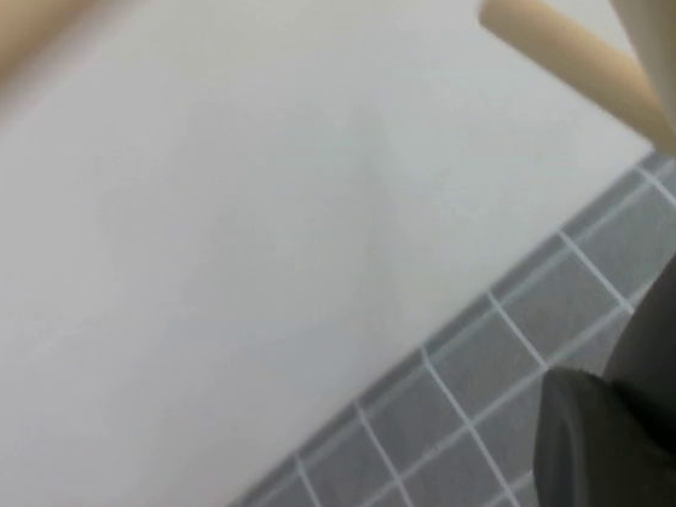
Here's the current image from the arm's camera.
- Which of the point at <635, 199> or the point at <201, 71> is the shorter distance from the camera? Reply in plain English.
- Between the point at <635, 199> and the point at <201, 71>, the one that comes first in depth is the point at <201, 71>.
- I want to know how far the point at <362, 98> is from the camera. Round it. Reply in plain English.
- From where the picture was taken, the point at <362, 98> is about 30 centimetres away.
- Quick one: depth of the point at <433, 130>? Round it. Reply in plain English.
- The distance from the camera to the point at <433, 130> is 32 centimetres.
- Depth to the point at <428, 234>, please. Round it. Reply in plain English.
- The point at <428, 234> appears at a camera distance of 36 centimetres.
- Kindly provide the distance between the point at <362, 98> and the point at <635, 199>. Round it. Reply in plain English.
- The actual distance between the point at <362, 98> and the point at <635, 199> is close to 17 centimetres.
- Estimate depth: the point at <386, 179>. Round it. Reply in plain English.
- Judging by eye, the point at <386, 179> is 33 centimetres from the camera.
